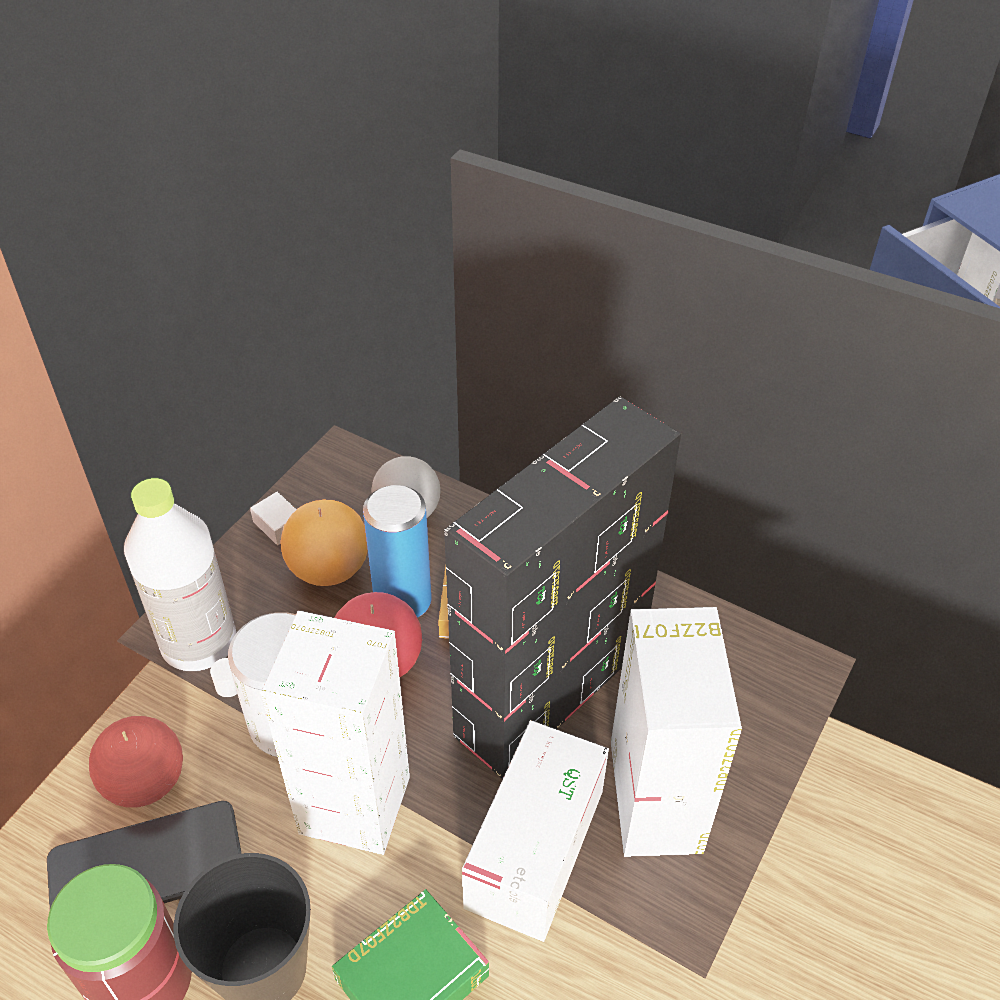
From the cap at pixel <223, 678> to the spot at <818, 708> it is 0.512 m.
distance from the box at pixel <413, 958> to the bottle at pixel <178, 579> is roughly 0.344 m
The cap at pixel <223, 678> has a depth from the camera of 0.981 m.
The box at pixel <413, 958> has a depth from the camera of 0.820 m.
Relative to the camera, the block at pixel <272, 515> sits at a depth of 1.111 m.
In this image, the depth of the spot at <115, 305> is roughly 2.551 m.
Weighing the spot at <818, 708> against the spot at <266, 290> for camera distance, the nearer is the spot at <818, 708>.
